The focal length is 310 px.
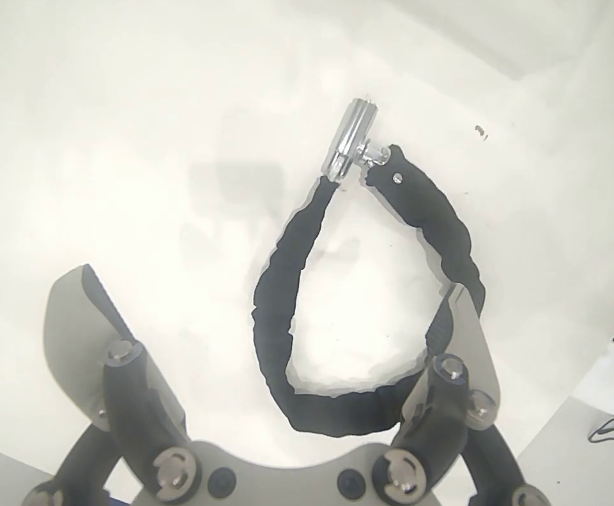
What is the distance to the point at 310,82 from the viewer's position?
0.21 m

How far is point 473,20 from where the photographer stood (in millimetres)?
202

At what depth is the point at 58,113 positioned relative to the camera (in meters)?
0.21

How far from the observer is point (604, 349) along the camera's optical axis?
0.27 m

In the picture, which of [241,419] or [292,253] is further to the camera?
[241,419]

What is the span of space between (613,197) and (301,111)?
247 millimetres

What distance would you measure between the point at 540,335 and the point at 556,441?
3.245 feet

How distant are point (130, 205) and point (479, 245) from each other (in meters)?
0.27

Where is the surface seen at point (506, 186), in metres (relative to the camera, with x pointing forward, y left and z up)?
(0.233, -0.147, 0.050)

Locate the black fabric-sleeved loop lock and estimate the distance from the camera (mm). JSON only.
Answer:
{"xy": [454, 236], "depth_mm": 228}

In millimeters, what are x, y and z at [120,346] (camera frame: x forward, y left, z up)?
(82, 53, -27)

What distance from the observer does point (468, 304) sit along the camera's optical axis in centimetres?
11.0

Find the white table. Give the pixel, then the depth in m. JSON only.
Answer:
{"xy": [82, 125], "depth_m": 0.211}

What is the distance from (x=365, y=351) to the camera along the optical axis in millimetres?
267

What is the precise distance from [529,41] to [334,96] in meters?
0.14

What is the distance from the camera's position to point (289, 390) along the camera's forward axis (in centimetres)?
26.6

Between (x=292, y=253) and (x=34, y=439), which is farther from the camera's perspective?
(x=34, y=439)

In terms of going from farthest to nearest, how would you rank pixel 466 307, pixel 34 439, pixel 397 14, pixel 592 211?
1. pixel 34 439
2. pixel 592 211
3. pixel 397 14
4. pixel 466 307

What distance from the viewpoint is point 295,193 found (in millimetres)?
231
